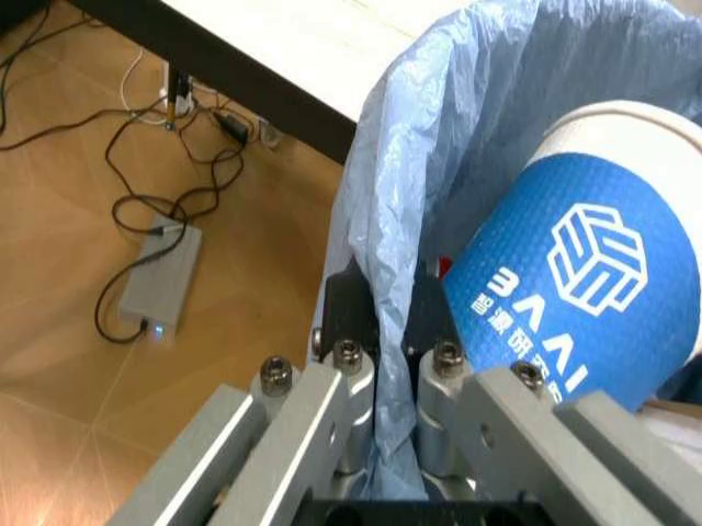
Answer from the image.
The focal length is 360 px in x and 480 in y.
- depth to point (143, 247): 96 centimetres.
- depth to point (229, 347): 97 centimetres.
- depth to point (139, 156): 113 centimetres.
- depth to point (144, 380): 85 centimetres.
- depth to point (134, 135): 116 centimetres.
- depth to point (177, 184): 114 centimetres.
